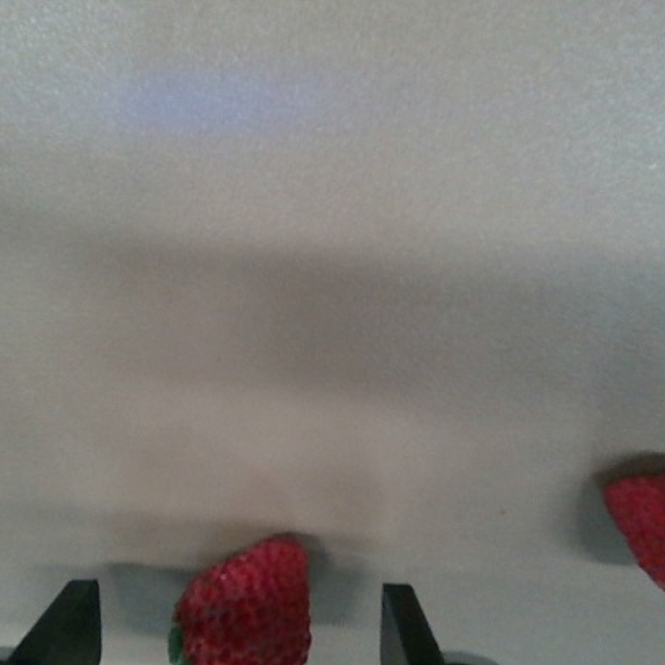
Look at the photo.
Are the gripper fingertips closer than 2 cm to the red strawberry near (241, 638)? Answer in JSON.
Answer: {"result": false}
